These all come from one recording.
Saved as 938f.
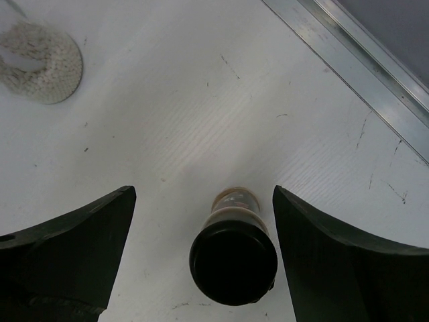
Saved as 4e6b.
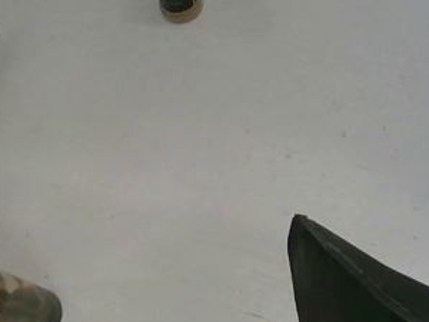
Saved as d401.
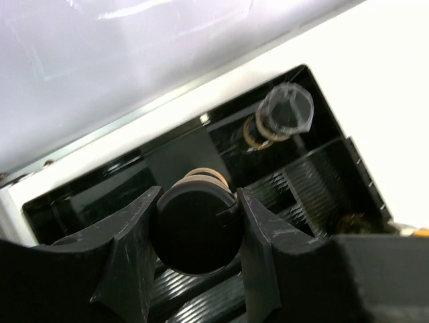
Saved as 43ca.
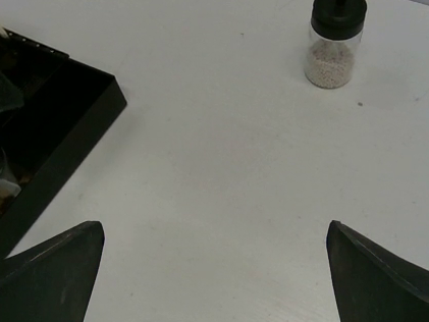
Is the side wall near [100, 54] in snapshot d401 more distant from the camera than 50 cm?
Nope

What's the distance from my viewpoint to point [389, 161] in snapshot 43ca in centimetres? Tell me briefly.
It's about 47.4 cm away.

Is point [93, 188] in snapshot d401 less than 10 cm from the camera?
Nope

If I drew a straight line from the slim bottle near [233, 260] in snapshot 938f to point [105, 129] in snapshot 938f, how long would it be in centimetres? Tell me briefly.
roughly 16.9 cm

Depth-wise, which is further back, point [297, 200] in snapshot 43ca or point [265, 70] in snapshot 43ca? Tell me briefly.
The farther one is point [265, 70] in snapshot 43ca.

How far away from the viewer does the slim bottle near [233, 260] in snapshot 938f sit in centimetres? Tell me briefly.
About 11.6 cm from the camera.

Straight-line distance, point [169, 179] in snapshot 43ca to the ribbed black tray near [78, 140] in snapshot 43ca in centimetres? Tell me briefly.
Close to 12.1 cm.

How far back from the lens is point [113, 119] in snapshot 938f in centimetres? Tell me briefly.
22.6 cm.

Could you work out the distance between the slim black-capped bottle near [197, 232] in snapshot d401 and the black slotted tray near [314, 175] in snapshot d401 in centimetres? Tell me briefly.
Roughly 23.5 cm in a straight line.

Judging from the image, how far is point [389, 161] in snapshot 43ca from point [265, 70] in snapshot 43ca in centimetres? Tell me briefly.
Roughly 21.1 cm in a straight line.

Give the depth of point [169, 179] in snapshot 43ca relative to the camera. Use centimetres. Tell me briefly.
It's roughly 49.7 cm from the lens.

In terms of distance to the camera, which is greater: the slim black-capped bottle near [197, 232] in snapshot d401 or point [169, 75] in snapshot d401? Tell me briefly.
point [169, 75] in snapshot d401

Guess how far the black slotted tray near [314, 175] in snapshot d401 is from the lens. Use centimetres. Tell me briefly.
I'd say 30.8 cm.

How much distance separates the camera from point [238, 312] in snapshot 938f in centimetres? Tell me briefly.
That's 22.8 cm.

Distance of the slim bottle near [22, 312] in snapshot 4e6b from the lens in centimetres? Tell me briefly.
I'd say 37.5 cm.

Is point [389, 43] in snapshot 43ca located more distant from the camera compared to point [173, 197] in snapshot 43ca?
Yep

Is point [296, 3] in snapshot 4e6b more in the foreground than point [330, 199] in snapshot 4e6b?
Nope

